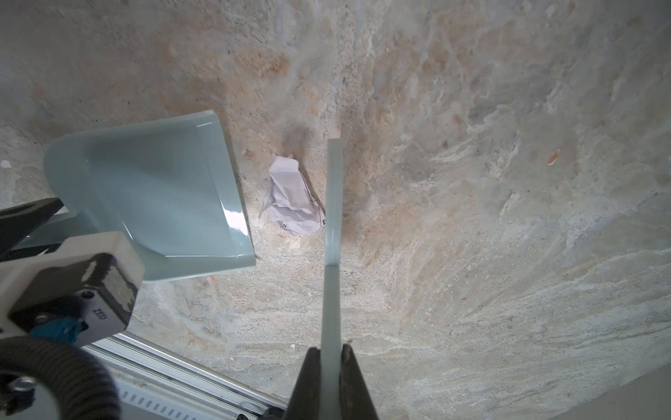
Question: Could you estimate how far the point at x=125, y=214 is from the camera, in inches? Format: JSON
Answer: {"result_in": 8.2}

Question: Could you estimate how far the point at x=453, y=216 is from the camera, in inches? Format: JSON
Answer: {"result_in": 8.2}

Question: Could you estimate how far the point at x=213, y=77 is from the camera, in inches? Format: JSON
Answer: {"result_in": 6.5}

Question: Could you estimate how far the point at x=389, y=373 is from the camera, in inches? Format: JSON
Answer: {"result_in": 12.0}

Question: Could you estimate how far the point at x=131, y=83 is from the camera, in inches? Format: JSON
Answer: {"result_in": 6.6}

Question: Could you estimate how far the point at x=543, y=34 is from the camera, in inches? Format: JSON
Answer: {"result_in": 6.0}

